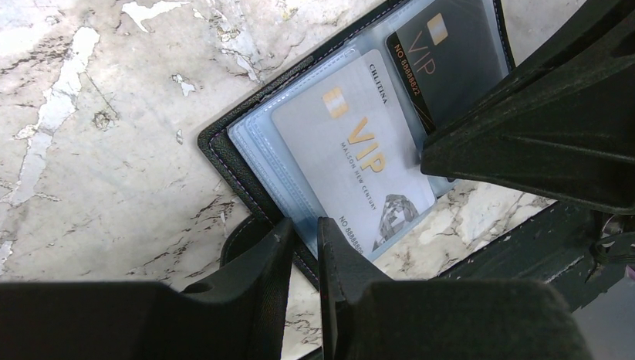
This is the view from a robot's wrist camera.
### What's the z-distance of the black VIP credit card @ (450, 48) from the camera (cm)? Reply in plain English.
Seen from the camera, the black VIP credit card @ (450, 48) lies at a depth of 15.6cm.

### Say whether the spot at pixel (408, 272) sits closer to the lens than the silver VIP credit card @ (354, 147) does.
no

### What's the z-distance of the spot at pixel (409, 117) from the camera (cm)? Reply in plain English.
From the lens, the spot at pixel (409, 117) is about 15.6cm away.

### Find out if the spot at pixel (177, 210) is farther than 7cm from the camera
yes

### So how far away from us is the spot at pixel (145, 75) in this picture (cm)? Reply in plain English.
The estimated depth of the spot at pixel (145, 75) from the camera is 11.8cm.

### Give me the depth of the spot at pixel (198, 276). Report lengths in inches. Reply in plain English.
The camera is separated from the spot at pixel (198, 276) by 5.7in.

